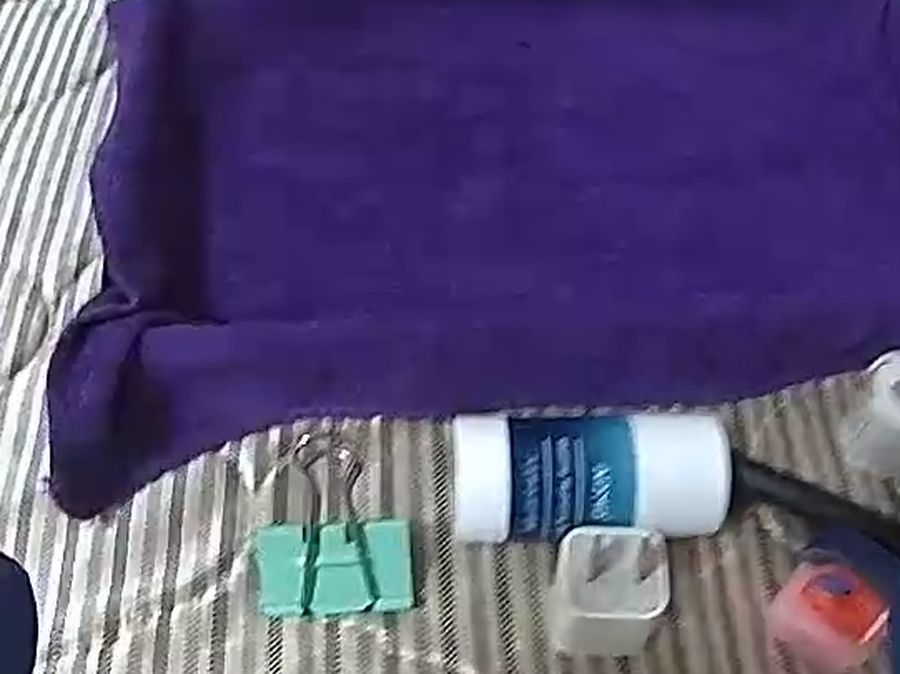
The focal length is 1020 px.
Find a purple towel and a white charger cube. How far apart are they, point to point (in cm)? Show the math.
Purple towel: at (531, 143), depth ≈ 39.0 cm
White charger cube: at (609, 588), depth ≈ 25.1 cm
Offset in the image plane ≈ 13.0 cm
Depth offset = 39.0 - 25.1 = 13.9 cm
Straight-line distance = sqrt(offset in the image plane^2 + depth offset^2) = sqrt(13.0^2 + 13.9^2) = 19.0 cm
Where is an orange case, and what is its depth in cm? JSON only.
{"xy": [834, 609], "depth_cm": 25.6}
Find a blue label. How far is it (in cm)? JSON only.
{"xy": [589, 476], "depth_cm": 26.7}
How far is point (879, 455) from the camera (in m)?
0.298
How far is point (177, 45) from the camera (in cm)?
39.2
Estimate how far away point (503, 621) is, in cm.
27.2
